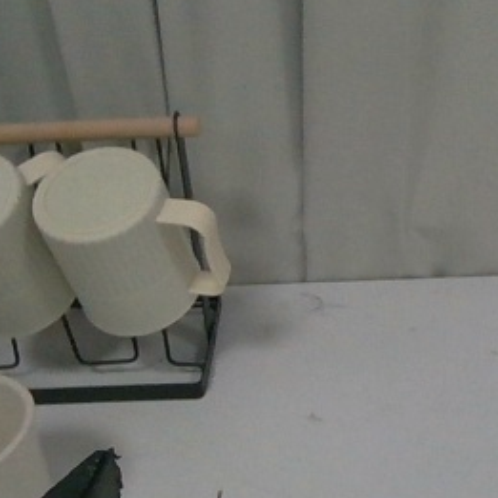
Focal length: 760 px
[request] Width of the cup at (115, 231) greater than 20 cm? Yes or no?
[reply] No.
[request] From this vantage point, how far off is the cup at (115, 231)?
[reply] 42 cm.
